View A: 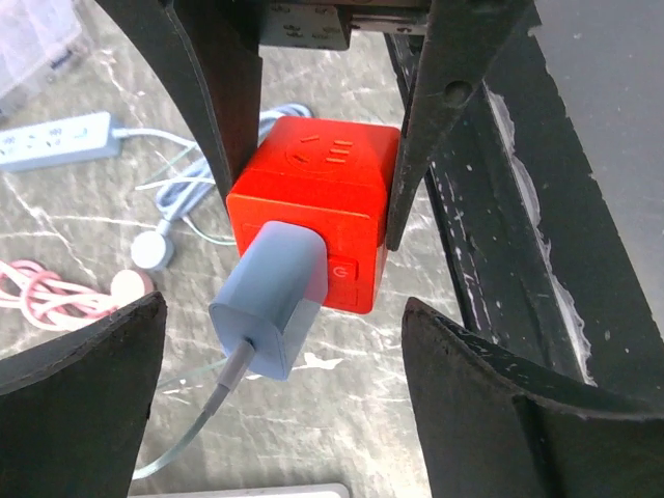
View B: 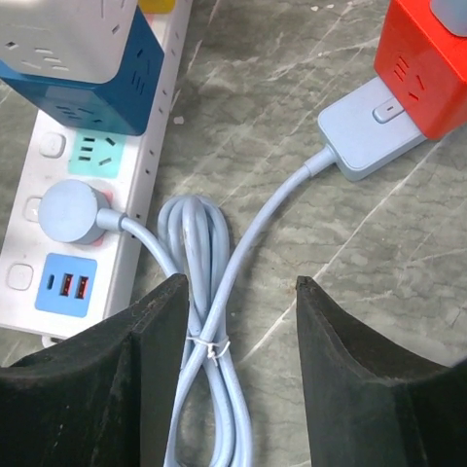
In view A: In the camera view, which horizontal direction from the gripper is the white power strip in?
left
